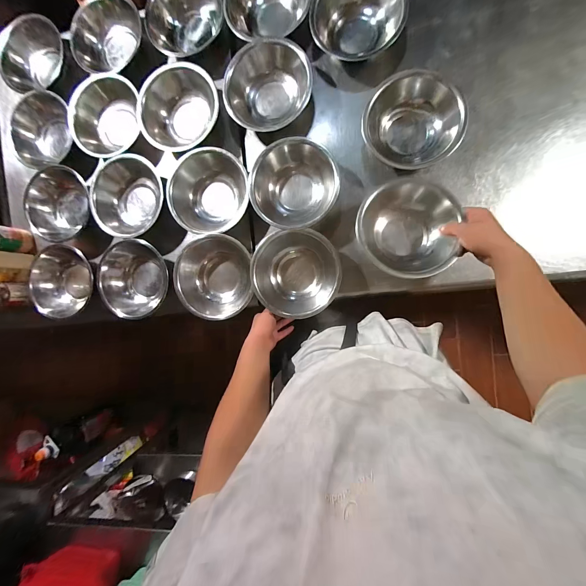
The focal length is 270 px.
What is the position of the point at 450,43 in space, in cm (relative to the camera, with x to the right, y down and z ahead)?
(35.2, -55.9, 60.1)

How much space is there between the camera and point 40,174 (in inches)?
26.78

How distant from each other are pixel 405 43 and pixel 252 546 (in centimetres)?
89.9

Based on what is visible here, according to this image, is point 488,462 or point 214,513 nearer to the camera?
point 488,462

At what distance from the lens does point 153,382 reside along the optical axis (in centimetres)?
136.3

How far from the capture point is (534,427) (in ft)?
0.781

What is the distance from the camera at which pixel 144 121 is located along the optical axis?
0.651 metres

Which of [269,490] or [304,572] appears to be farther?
[269,490]

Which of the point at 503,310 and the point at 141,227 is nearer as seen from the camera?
the point at 503,310

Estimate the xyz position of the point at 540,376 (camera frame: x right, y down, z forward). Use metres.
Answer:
(0.354, 0.120, 0.383)

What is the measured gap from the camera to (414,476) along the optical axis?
0.208m

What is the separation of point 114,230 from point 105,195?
3.42 inches

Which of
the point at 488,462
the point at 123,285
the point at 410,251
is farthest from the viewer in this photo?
the point at 123,285

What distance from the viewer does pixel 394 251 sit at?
552 mm

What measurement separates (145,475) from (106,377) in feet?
1.485

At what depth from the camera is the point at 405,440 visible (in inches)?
9.37

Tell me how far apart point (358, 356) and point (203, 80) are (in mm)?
697

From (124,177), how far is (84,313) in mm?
378

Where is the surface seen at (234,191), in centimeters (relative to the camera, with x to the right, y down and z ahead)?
(-14.5, -25.3, 66.7)

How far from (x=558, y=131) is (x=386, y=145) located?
0.351 metres

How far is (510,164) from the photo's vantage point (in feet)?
1.886

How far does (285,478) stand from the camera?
269 millimetres

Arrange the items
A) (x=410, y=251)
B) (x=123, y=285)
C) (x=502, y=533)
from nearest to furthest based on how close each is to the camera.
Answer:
(x=502, y=533) < (x=410, y=251) < (x=123, y=285)
